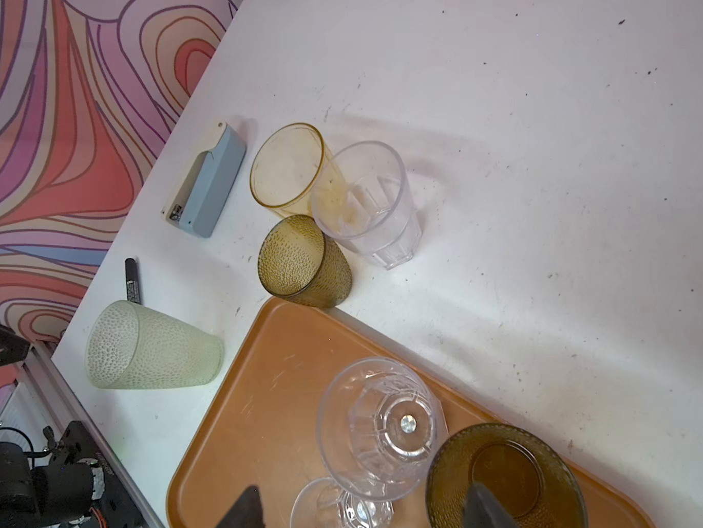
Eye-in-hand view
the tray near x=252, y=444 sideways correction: 10.7 centimetres to the left
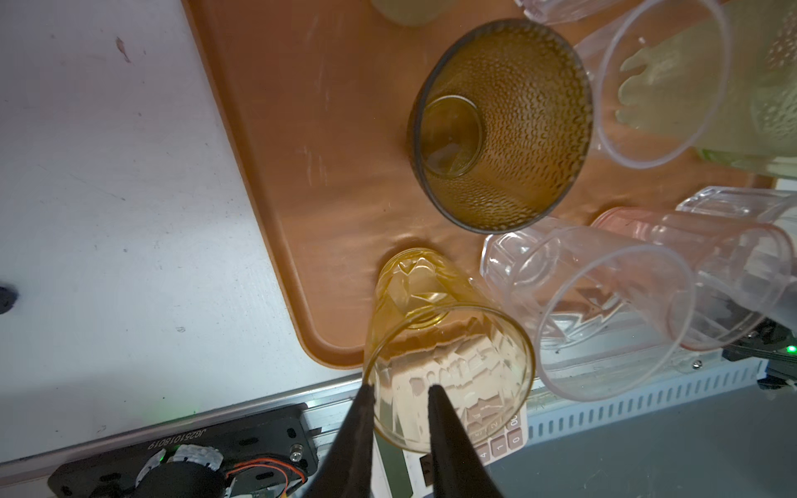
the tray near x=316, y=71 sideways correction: 4.6 centimetres to the left
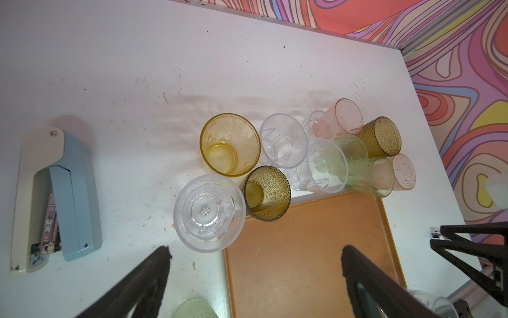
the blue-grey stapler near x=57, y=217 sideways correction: 22.6 centimetres to the left
